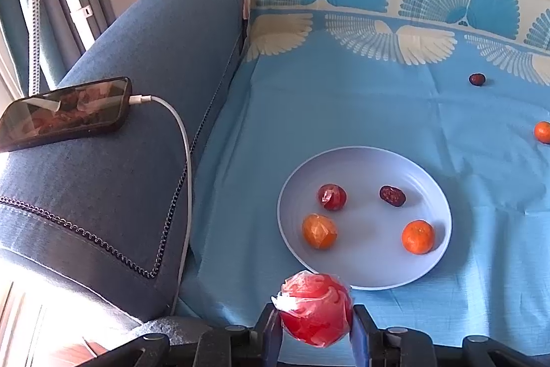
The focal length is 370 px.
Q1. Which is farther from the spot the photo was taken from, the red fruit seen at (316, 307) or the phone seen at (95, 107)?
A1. phone

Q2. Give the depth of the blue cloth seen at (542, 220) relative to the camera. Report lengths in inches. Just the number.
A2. 16.9

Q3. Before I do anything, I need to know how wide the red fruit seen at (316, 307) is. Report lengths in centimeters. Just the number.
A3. 3.2

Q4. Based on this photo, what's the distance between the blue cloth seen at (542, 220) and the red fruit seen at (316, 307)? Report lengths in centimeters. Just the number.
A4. 42.0

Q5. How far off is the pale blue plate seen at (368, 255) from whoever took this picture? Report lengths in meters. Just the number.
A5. 0.399

